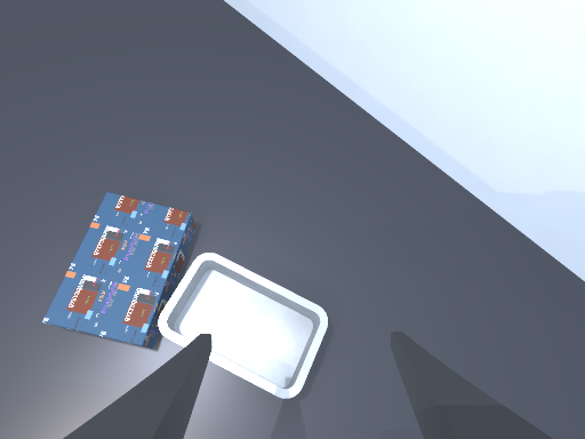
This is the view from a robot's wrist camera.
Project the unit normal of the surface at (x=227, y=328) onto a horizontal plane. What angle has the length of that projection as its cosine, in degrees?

~90°

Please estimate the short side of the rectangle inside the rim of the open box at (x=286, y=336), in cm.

~8 cm

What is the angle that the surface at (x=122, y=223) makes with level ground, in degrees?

~0°

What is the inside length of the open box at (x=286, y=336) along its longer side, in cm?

~14 cm

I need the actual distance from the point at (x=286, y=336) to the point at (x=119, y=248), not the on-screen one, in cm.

~20 cm

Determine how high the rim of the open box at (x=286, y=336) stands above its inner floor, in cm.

~4 cm

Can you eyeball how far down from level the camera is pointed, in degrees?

~65°

